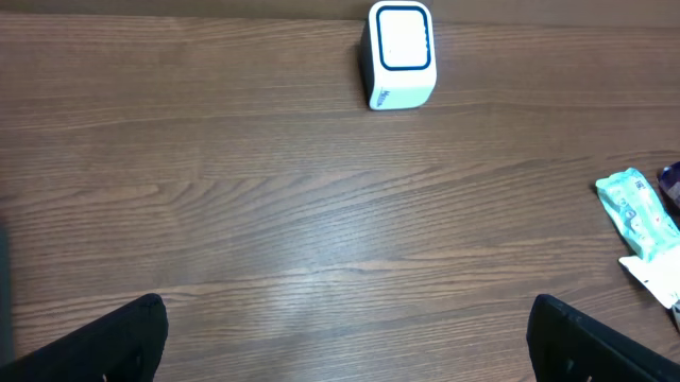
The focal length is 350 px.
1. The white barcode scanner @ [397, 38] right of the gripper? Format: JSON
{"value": true}
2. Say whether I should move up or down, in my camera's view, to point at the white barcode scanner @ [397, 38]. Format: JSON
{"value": "up"}
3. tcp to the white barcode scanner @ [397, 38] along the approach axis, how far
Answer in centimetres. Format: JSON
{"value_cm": 42.2}
